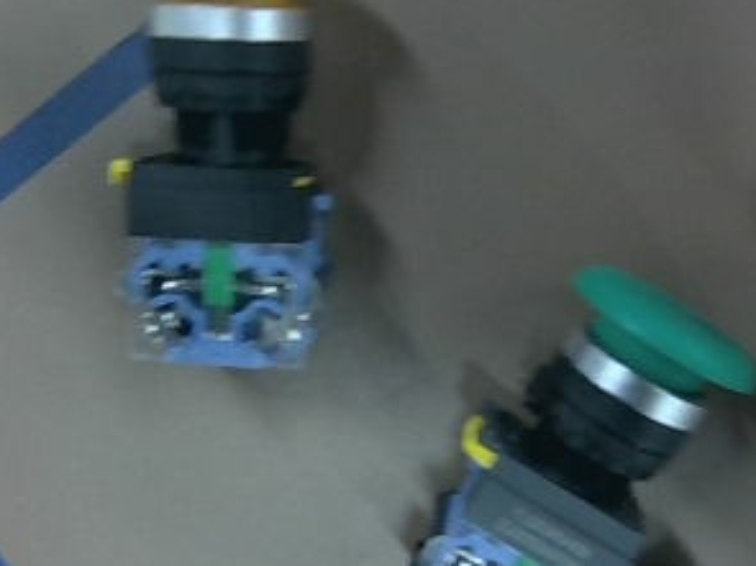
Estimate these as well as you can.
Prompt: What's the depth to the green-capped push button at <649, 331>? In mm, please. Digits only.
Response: 209

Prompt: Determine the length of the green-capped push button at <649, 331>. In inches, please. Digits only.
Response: 1.4

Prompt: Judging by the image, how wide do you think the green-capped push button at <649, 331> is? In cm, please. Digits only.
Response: 1.4

